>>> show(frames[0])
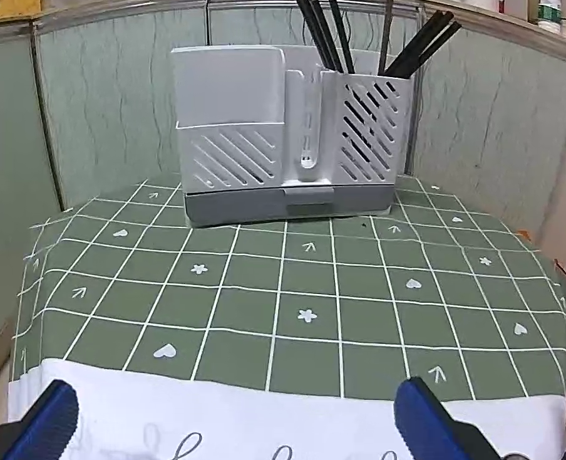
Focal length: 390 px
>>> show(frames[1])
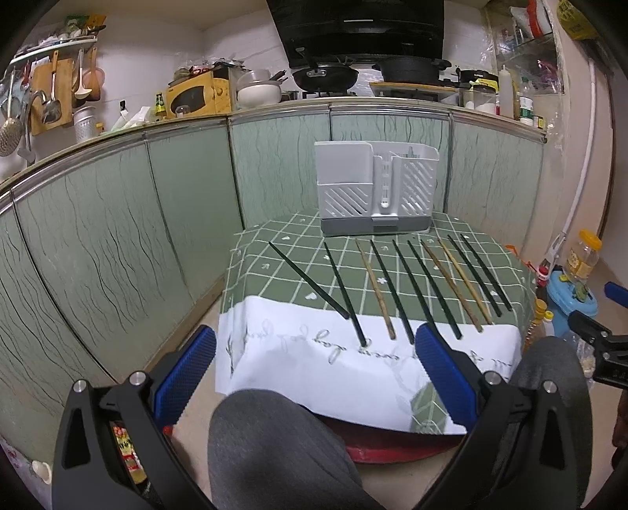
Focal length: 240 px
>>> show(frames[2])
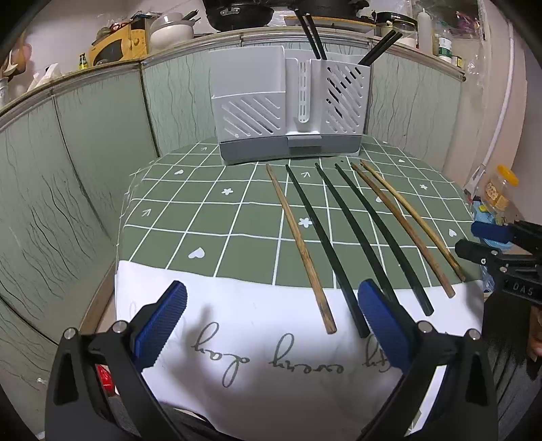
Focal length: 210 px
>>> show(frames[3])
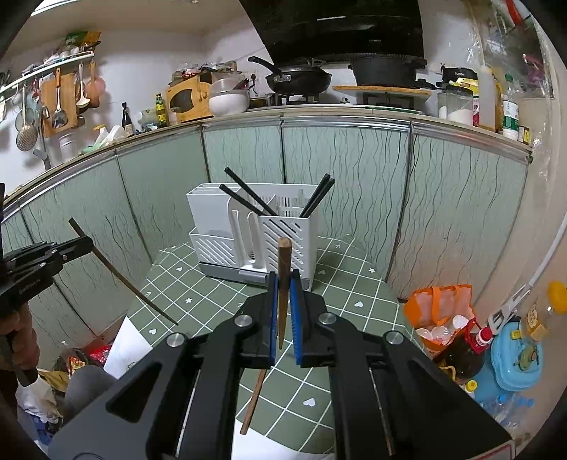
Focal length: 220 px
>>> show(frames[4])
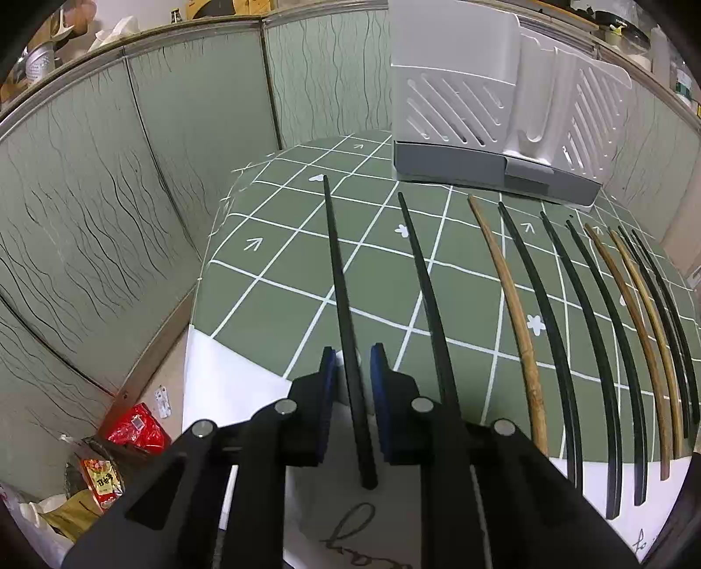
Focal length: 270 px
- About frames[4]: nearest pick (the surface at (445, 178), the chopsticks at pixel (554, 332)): the chopsticks at pixel (554, 332)
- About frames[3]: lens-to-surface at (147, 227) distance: 81.9 cm
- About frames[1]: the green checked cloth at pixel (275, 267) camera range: 40.3 cm
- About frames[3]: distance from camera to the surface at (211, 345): 6.4 cm
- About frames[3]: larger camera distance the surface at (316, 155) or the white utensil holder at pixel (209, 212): the surface at (316, 155)
